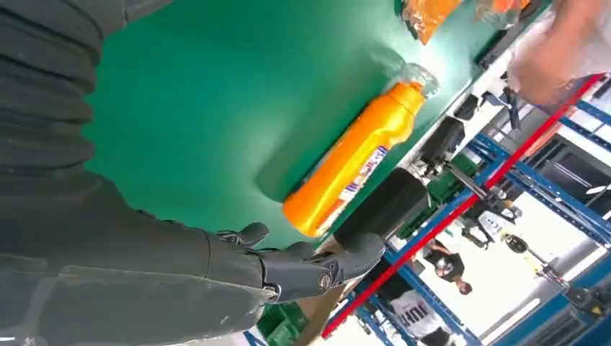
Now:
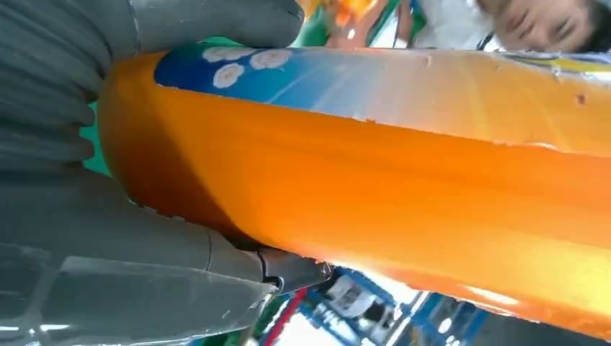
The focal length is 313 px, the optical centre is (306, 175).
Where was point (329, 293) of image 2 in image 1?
[392, 304]
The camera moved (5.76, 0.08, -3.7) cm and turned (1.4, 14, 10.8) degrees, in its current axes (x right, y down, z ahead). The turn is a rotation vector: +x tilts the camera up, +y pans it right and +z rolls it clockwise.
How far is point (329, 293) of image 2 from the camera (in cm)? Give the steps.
In image 1: (392, 304)
Lens distortion: small
Without the rotation = (392, 304) rotated by (-1.4, -14, -10.8) degrees = (337, 296)
Disparity in x = 337 - 329 = 8 px, too small to triangulate
Estimated depth ≈ 230.8 cm
